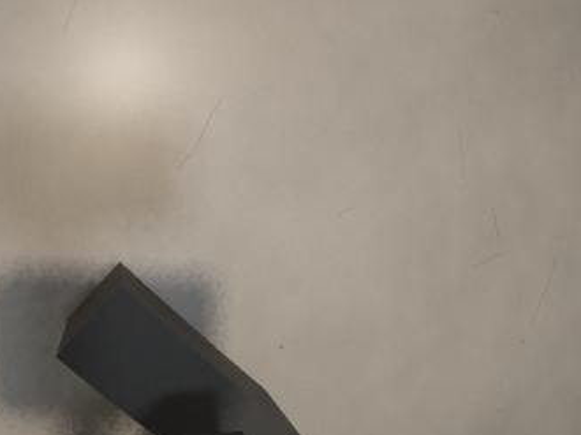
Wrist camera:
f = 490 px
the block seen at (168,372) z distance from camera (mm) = 116
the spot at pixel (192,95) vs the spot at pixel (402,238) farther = spot at pixel (402,238)
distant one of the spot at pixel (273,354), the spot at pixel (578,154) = spot at pixel (578,154)
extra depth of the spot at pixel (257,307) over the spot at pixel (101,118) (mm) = 22
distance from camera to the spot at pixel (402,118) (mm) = 177
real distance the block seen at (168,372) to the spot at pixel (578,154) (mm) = 213
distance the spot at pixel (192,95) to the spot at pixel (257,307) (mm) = 73
